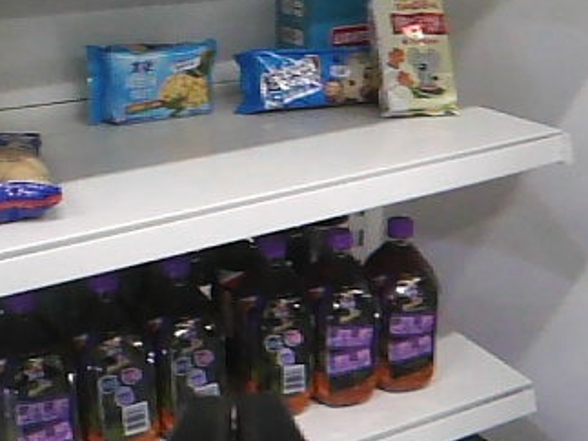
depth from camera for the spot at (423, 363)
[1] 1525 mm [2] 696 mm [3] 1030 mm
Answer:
3
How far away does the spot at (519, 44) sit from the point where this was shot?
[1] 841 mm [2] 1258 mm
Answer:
2
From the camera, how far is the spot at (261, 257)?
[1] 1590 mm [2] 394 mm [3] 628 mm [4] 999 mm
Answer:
4
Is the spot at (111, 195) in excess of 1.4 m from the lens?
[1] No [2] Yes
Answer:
1
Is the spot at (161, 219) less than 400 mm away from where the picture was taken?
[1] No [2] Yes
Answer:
1
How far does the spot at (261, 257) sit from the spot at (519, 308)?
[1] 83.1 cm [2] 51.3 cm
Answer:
2
